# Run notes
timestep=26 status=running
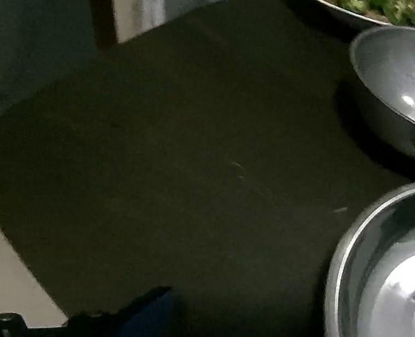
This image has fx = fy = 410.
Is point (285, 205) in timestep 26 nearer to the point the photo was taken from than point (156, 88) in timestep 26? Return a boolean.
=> True
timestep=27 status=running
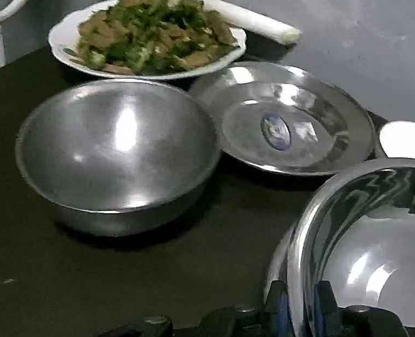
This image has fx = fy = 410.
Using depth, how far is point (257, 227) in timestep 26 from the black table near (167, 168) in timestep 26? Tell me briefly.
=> It comes to 6.5 centimeters.
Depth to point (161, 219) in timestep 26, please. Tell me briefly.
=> That's 21.5 centimeters.
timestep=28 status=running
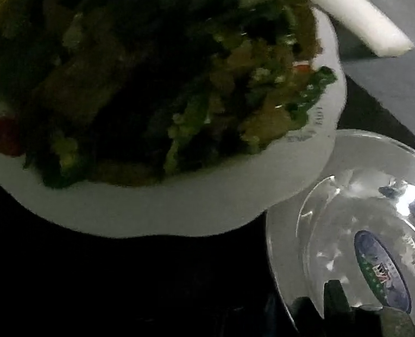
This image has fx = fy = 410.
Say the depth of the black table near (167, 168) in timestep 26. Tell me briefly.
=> That's 23.7 centimeters.
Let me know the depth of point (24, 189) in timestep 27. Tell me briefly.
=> Depth: 26.9 centimeters.
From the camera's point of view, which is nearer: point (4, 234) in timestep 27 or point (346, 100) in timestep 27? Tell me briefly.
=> Point (4, 234) in timestep 27 is in front.
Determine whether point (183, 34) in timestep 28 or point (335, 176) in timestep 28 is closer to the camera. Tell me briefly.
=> Looks like point (183, 34) in timestep 28.
